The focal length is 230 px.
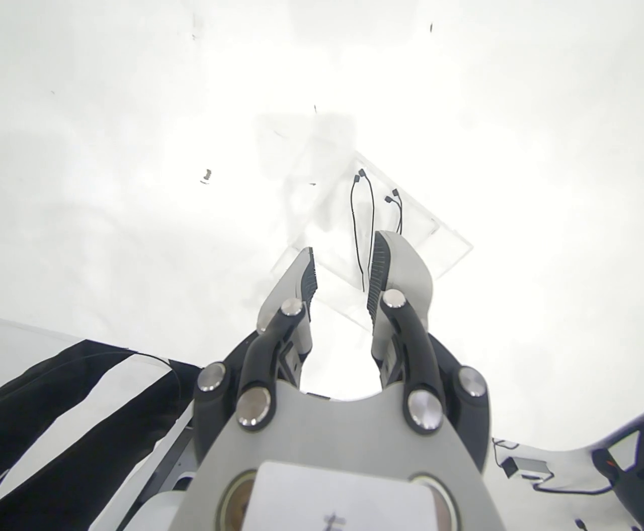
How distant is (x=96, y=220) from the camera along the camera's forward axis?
0.18 meters

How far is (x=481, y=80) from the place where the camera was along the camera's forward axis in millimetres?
135

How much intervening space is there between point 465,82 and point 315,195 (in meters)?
0.12

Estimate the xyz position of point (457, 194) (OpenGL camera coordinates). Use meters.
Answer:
(0.085, 0.039, -0.164)

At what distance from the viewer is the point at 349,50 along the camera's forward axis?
13.1 cm

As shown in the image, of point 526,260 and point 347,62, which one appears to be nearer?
point 347,62

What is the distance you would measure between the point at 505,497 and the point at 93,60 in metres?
2.96

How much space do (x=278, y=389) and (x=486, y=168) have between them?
0.18 metres

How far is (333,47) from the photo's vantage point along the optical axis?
0.13 meters

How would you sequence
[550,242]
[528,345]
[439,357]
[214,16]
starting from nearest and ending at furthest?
[439,357] < [214,16] < [550,242] < [528,345]

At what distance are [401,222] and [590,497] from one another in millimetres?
3134

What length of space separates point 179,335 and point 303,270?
204 millimetres

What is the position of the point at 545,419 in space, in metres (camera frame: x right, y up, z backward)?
(0.247, -0.208, -0.271)

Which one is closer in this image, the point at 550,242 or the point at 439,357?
the point at 439,357

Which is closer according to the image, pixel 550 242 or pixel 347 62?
pixel 347 62

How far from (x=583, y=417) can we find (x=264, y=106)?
466mm

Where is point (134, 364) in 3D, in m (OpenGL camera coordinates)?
(-1.161, -0.655, -1.261)

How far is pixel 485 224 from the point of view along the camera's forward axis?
0.566 feet

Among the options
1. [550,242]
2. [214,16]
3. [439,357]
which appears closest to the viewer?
[439,357]

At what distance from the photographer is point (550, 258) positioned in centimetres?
18.3

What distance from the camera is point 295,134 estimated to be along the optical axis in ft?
0.49

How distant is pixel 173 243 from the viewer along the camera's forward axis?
186 mm

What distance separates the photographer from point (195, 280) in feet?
0.66
